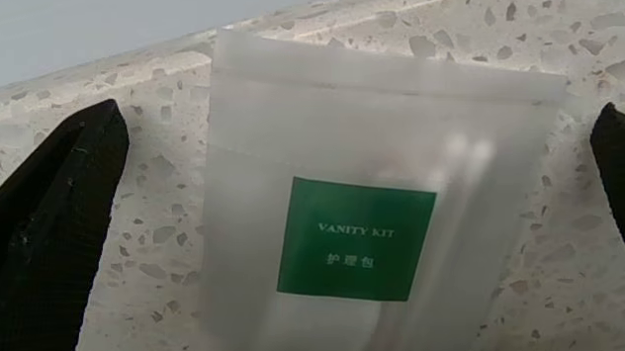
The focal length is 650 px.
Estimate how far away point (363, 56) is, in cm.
12.3
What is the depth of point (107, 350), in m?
0.159
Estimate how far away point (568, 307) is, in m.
0.153
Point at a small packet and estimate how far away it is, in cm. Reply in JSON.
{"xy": [376, 148], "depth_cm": 13.0}
